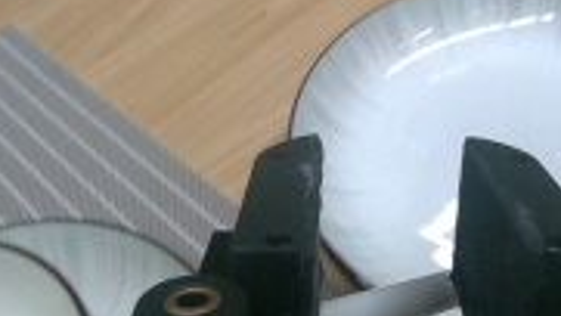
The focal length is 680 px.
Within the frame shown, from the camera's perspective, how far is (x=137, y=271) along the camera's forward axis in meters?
0.252

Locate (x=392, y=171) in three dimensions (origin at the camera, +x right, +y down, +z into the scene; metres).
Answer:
(0.045, 0.006, 0.267)

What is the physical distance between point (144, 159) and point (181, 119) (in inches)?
1.11

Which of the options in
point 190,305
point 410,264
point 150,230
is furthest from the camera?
point 150,230

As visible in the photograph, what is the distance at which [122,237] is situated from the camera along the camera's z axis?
252 mm

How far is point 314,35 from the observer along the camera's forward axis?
356 millimetres

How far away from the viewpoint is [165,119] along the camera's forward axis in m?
0.336

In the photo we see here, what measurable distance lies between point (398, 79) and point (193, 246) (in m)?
0.113

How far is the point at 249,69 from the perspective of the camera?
34.8 cm

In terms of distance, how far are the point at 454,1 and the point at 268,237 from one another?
24.6cm

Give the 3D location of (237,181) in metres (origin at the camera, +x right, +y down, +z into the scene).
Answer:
(-0.019, 0.010, 0.301)

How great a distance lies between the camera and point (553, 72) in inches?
11.34

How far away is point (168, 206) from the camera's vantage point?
0.981 feet

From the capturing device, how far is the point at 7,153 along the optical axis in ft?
1.126

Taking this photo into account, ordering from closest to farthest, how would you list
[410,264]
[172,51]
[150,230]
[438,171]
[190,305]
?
[190,305]
[410,264]
[438,171]
[150,230]
[172,51]

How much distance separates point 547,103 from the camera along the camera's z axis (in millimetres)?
281

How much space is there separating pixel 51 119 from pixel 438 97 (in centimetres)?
19.6

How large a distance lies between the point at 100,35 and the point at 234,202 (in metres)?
0.157

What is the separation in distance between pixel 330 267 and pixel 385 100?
7.7cm

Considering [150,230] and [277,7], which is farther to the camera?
[277,7]

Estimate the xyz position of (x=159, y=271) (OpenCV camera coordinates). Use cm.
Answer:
(-4.3, 4.1, 24.5)

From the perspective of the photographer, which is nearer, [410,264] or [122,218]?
[410,264]

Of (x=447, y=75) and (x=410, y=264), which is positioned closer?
(x=410, y=264)
